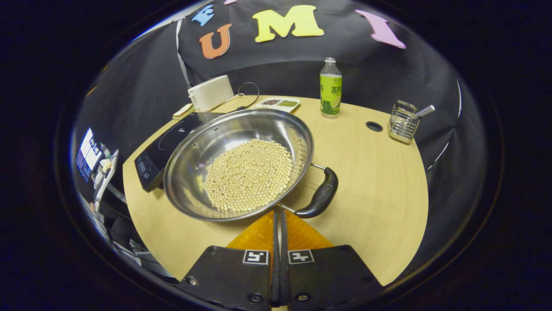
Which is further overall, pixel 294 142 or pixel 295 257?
pixel 294 142

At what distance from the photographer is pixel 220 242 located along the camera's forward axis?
17.1cm

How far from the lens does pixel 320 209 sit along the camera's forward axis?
0.139m

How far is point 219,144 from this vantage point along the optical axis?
302 millimetres

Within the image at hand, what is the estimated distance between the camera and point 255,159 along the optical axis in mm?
272

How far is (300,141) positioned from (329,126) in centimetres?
17.8

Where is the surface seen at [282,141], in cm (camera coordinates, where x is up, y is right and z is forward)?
(4.0, 1.0, 28.3)

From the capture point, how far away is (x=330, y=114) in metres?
0.381

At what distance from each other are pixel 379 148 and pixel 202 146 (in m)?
0.417

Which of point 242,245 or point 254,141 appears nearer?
point 242,245

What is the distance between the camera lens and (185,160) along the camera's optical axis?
24.6 cm

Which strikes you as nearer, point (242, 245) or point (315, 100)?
point (242, 245)

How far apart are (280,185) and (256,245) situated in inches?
5.68

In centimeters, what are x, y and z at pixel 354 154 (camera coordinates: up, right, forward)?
(1.2, 16.9, 27.0)

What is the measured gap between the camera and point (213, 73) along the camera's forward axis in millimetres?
682

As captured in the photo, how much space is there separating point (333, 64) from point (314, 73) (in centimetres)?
28.3

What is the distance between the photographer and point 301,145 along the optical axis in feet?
0.770
